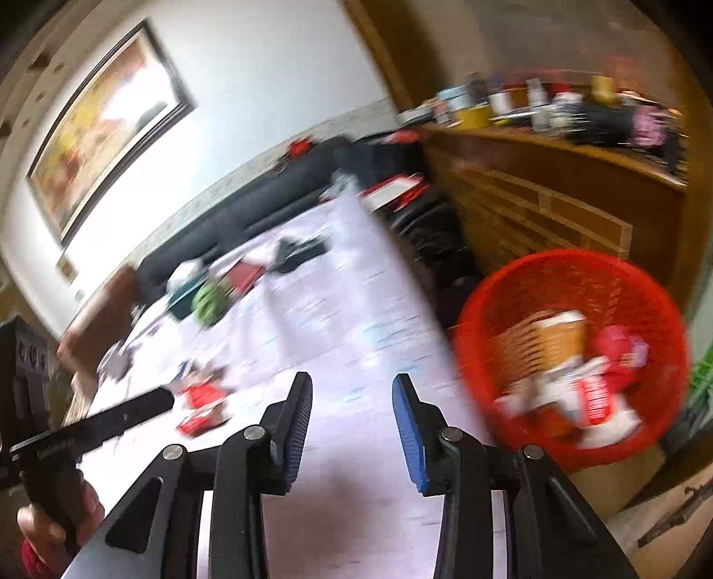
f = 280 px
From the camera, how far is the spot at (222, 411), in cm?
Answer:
29.3 cm
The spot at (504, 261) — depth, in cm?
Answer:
76.5 cm
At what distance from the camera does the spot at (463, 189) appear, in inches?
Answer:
33.0 in
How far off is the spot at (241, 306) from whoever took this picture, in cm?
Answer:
49.0 cm
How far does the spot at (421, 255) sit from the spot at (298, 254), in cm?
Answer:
60.2 cm
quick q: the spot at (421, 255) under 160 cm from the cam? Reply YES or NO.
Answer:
YES
